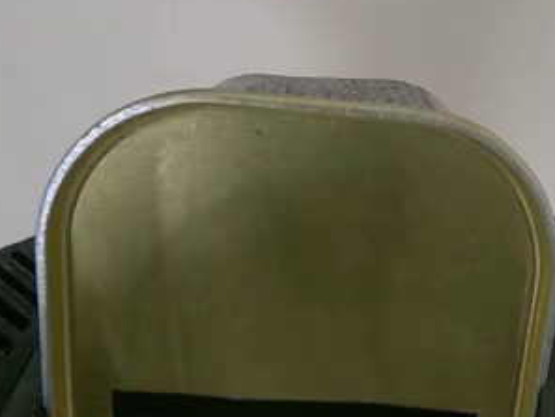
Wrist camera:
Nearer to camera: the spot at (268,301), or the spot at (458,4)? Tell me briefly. The spot at (268,301) is the nearer one.
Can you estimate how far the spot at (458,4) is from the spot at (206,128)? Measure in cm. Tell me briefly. Somewhere around 15.3 cm.
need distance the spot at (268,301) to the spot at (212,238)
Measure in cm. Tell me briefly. They're about 0.9 cm apart.
